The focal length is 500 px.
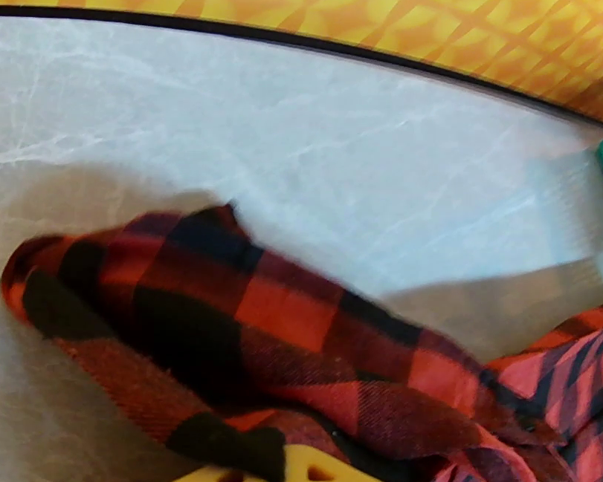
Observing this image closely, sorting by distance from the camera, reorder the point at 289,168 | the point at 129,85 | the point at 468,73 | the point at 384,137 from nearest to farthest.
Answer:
the point at 129,85 < the point at 289,168 < the point at 384,137 < the point at 468,73

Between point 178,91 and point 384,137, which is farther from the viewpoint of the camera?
point 384,137

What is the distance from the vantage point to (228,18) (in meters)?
0.297

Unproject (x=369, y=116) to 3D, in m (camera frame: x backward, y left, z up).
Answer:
(-0.335, -0.048, 0.085)

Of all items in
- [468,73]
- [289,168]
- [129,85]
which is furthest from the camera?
[468,73]

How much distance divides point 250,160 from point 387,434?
0.521 feet

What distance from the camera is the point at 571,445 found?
32.9 cm

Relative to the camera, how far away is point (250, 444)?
0.084m

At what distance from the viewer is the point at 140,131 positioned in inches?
9.31

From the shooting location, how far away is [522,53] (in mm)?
431

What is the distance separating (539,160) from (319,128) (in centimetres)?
28.7

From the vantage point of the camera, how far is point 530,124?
1.592 feet

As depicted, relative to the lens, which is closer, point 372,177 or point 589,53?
point 372,177

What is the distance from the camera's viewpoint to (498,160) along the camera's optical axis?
41.5cm

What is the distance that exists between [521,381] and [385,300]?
11.5 cm

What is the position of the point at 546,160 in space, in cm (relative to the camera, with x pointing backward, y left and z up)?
(-47.9, -26.4, 8.2)

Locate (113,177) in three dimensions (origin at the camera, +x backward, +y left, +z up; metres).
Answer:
(-0.221, 0.088, 0.029)

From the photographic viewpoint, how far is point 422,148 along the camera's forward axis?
356 mm

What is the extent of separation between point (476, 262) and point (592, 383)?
6.65 inches

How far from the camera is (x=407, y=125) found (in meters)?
0.355

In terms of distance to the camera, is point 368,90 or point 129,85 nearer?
point 129,85

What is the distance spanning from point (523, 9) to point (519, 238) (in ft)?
0.647

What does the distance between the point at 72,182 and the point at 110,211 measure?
0.074 ft
